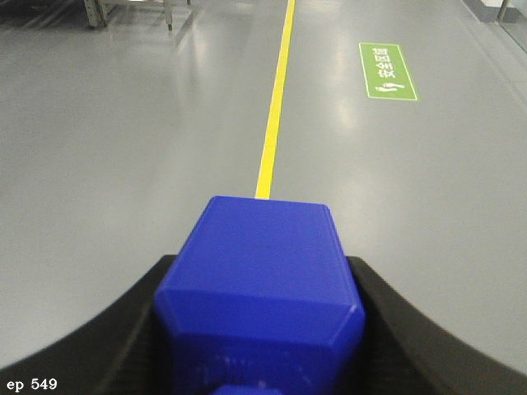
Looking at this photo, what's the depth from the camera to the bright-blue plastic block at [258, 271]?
About 0.10 meters
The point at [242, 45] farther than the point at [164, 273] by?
About 2.60 meters
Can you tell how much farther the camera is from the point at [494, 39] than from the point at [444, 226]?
About 1.43 meters
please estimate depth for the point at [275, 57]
About 2.57 meters
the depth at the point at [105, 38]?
About 2.75 meters
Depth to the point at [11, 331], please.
About 1.13 meters
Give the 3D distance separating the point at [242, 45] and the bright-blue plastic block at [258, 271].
About 2.77 meters
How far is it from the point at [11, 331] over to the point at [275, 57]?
About 2.03 meters
